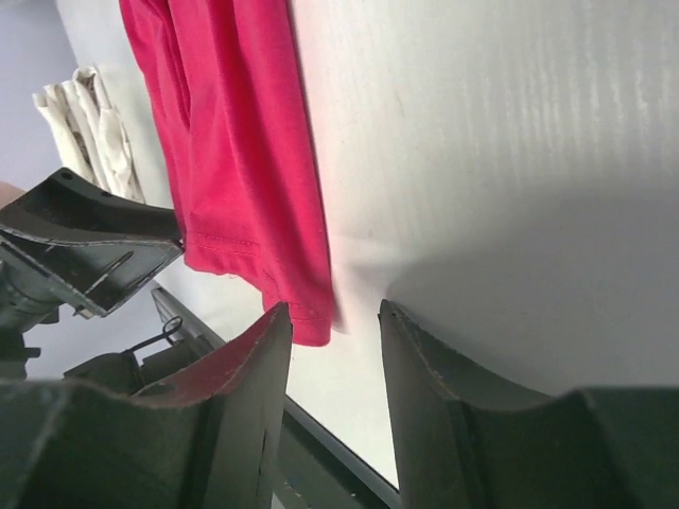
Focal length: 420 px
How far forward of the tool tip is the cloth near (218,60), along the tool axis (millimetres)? 84 mm
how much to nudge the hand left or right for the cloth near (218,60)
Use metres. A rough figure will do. left by 0.05 m
